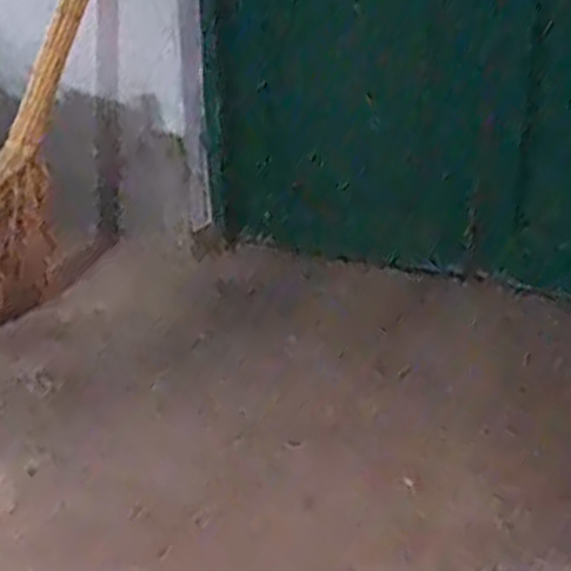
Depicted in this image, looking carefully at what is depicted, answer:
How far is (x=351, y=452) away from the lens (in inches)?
51.97

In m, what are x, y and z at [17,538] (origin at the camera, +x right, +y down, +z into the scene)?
(-0.330, 0.311, 1.151)

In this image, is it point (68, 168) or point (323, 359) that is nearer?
point (323, 359)

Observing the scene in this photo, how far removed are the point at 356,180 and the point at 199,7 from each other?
81.0 centimetres

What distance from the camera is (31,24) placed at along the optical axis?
1.752m

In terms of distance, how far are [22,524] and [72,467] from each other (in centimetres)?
11.0

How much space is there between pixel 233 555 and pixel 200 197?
0.814m

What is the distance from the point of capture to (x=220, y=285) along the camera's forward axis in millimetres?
1293

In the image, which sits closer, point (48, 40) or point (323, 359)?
point (323, 359)

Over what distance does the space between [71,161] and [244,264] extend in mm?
682

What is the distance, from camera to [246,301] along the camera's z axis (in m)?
1.269

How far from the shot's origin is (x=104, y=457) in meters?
1.281

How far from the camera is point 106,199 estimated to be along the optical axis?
1.794 meters

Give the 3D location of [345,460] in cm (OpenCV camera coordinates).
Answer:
(8.4, 24.7, 132.8)

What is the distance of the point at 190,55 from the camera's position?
168.1 cm

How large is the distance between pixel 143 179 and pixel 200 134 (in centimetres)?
14.5

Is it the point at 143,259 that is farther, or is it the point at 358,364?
the point at 143,259

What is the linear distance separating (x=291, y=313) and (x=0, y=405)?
48.0 cm

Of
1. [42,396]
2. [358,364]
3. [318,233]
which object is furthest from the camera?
[42,396]

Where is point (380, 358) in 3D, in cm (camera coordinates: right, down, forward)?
(12.3, 9.4, 122.0)

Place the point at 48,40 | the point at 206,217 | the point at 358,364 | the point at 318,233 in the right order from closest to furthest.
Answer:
the point at 318,233, the point at 358,364, the point at 48,40, the point at 206,217

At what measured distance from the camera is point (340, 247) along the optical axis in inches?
43.26

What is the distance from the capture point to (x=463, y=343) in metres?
1.209
